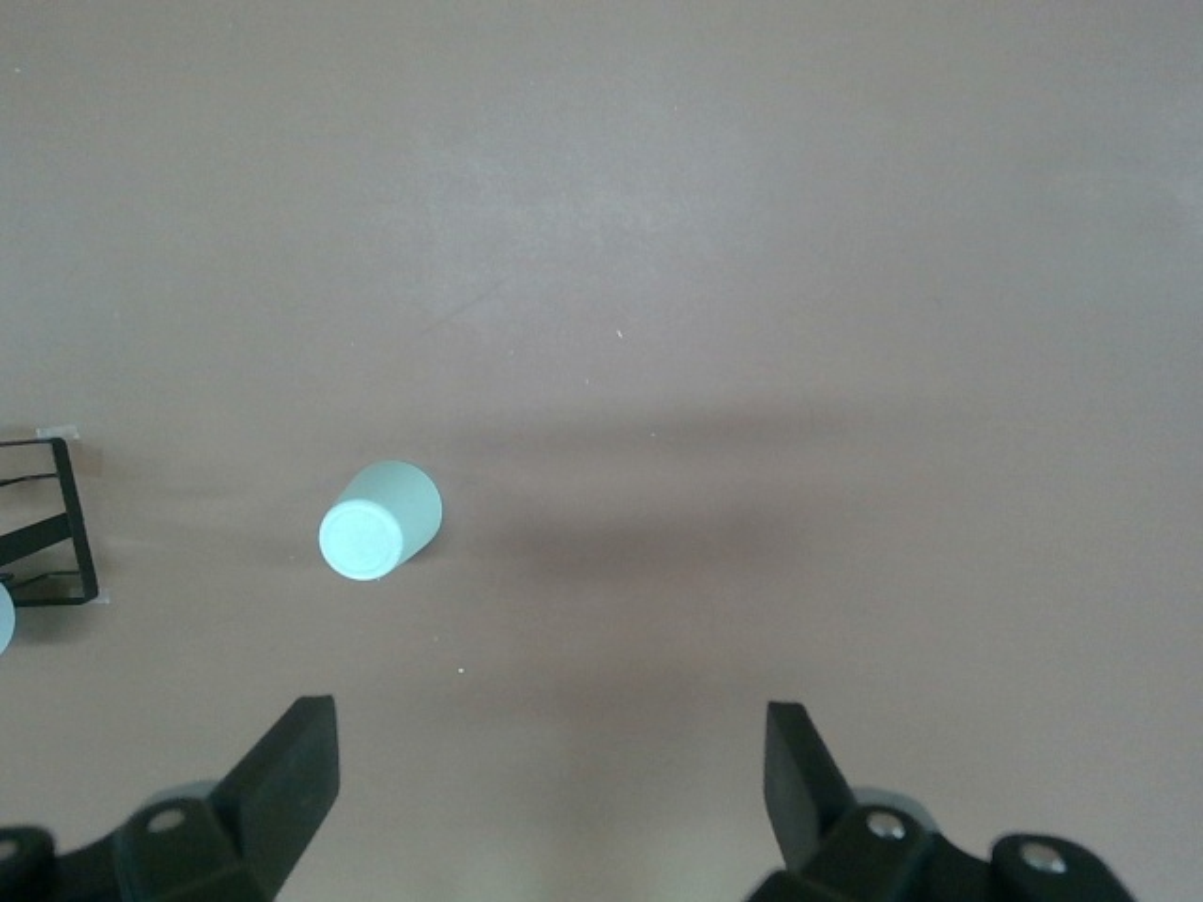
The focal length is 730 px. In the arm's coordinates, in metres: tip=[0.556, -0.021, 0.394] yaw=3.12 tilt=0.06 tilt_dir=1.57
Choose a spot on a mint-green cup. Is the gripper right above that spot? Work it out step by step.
Mint-green cup: pixel (382, 527)
Where the gripper would land: (585, 443)
Offset right in the image ≈ -0.134 m
Offset up in the image ≈ -0.041 m
Image right, in the arm's axes = (cos(yaw), sin(yaw)) = (cos(3.12), sin(3.12)) = (-1.000, 0.022)
Image up, in the arm's axes = (-sin(yaw), cos(yaw)) = (-0.022, -1.000)
Move = offset right * image right + offset up * image up = -0.134 * (-1.000, 0.022) + (-0.041) * (-0.022, -1.000) = (0.135, 0.038) m
Target = tip + move = (0.556, -0.021) + (0.135, 0.038) = (0.691, 0.017) m
Distance to move = sqrt(0.135^2 + 0.038^2) = 0.140 m
Lined up (within 0.02 m)? 0.140 >= 0.02, so no
